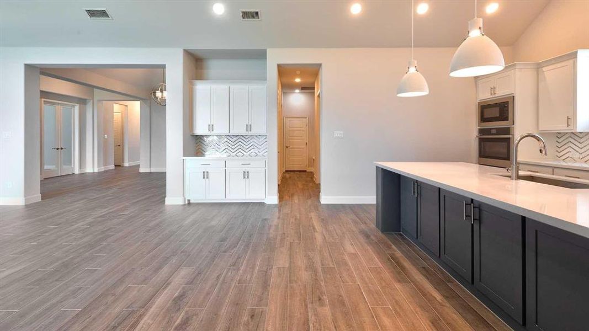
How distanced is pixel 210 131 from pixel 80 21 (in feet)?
8.38

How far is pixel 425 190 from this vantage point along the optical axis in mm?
2910

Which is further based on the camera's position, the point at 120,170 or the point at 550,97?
the point at 120,170

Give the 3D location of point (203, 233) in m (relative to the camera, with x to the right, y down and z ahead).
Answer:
(-1.11, 0.83, 3.74)

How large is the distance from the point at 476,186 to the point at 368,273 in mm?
1111

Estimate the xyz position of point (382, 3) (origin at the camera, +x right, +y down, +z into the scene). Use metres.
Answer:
(1.30, -2.40, 4.53)

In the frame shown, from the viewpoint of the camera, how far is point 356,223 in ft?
13.7

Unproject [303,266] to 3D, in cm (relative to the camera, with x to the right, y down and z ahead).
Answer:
(8, 90, 272)

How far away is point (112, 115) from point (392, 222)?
464 inches

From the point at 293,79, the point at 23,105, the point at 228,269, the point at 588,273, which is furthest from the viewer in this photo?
the point at 293,79

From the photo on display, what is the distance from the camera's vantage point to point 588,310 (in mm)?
1283

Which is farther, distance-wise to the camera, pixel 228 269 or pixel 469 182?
pixel 228 269

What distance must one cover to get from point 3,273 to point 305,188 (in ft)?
18.1

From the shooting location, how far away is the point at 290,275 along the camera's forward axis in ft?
8.32

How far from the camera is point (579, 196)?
1.64 m

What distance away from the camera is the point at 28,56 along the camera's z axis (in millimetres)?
5297

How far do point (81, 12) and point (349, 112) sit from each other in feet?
14.7

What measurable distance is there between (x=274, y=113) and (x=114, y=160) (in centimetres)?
1094

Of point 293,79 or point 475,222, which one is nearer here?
point 475,222

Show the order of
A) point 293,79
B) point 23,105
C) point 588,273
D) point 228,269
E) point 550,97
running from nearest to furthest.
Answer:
1. point 588,273
2. point 228,269
3. point 550,97
4. point 23,105
5. point 293,79

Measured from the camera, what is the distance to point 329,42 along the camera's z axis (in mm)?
5277

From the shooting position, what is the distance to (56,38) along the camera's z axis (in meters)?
5.08

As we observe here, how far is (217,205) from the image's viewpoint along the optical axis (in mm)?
5449
